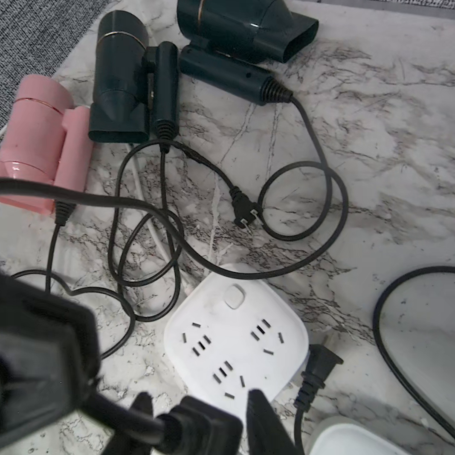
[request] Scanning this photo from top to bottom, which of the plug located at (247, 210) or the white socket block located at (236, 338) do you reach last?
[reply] the white socket block
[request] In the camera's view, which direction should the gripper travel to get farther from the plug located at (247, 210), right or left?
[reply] left
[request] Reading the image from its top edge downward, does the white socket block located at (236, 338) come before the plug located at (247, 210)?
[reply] no
